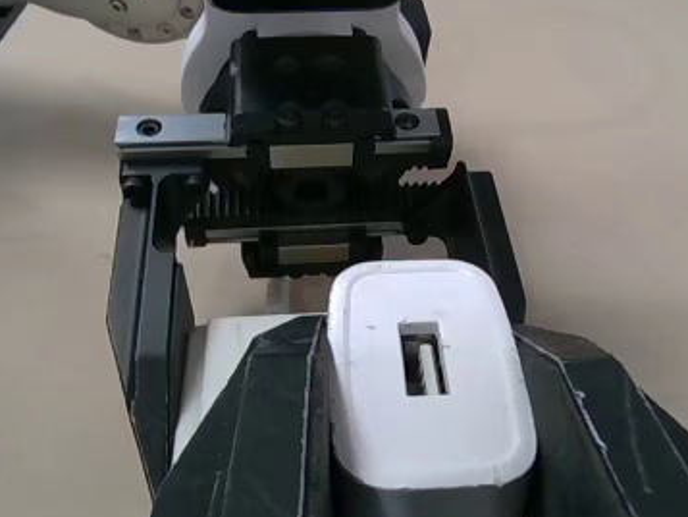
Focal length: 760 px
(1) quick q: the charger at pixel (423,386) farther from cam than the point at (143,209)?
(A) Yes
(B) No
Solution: (B)
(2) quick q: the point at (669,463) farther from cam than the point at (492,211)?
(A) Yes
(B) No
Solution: (B)
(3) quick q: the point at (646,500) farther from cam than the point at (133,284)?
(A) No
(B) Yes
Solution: (A)
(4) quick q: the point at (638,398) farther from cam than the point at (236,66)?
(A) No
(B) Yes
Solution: (A)
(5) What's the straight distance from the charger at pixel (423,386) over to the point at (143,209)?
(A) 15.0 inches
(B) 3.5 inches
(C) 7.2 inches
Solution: (B)
